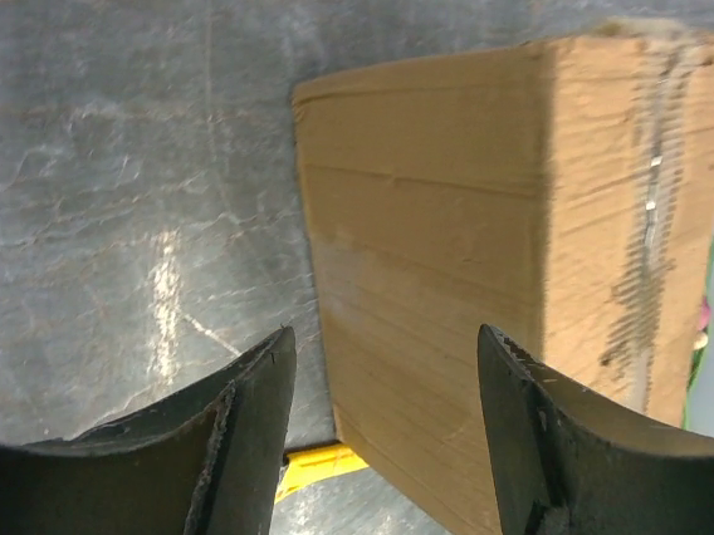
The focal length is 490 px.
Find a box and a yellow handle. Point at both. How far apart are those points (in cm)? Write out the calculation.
Box: pixel (526, 189), depth: about 16.4 cm
Yellow handle: pixel (329, 461), depth: about 34.6 cm
Offset in the image plane: about 18.2 cm
Depth offset = 34.6 - 16.4 = 18.2 cm
Distance = sqrt(offset in the image plane^2 + depth offset^2) = sqrt(18.2^2 + 18.2^2) = 25.7 cm
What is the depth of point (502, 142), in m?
0.167
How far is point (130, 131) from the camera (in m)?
0.227
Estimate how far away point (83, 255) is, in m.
0.227
